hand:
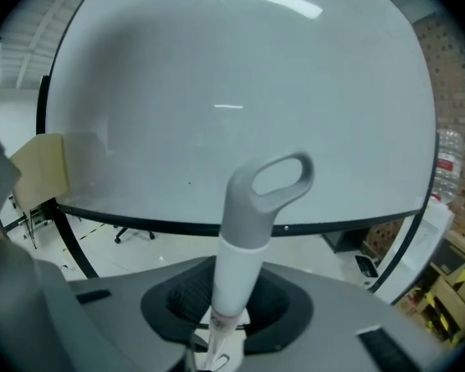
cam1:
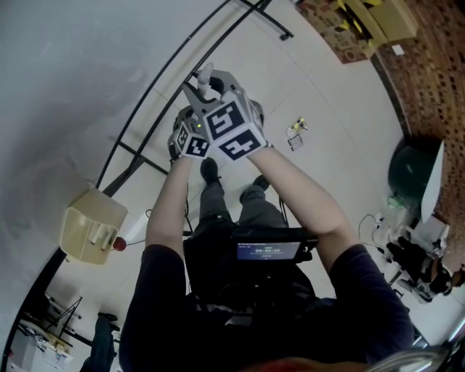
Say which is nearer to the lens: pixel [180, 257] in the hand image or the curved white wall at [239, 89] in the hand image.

curved white wall at [239, 89] in the hand image

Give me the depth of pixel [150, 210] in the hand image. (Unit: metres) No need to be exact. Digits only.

0.15

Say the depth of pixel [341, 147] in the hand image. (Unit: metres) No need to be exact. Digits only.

0.13

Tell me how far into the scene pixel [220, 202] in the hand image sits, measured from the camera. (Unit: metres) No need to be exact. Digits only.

0.15

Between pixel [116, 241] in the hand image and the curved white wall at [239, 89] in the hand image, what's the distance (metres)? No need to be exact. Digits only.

1.79

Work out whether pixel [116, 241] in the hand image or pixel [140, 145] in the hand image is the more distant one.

pixel [116, 241] in the hand image

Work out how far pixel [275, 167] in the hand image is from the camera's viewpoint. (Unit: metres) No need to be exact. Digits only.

0.14

